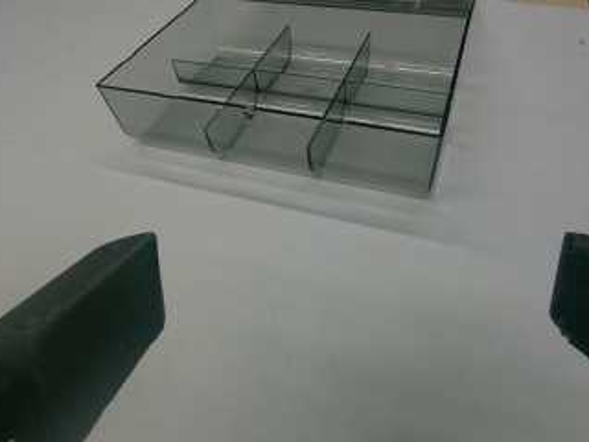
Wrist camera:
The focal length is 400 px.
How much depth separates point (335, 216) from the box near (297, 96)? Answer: Roughly 6.5 cm.
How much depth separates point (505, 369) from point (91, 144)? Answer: Roughly 11.9 cm.
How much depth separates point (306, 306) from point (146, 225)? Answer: Roughly 4.1 cm.
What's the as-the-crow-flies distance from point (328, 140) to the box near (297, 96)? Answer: Close to 9.3 cm.
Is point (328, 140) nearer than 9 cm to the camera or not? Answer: no
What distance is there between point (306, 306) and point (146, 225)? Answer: Roughly 9.7 cm.
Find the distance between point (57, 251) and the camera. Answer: It's roughly 20.4 cm from the lens.
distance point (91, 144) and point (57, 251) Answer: Around 8.6 cm.
